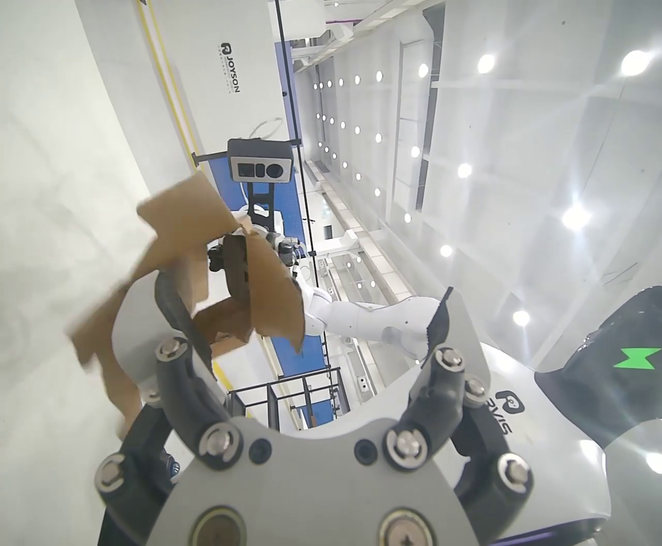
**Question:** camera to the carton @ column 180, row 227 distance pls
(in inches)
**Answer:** around 4.8in

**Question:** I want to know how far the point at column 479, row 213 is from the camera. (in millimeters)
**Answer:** around 4366mm

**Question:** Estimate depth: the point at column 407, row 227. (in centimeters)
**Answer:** around 613.9cm

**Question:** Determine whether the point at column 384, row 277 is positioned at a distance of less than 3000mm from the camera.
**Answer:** no

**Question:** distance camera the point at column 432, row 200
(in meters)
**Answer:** around 5.247m

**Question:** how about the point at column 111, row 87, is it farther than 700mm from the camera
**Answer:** yes

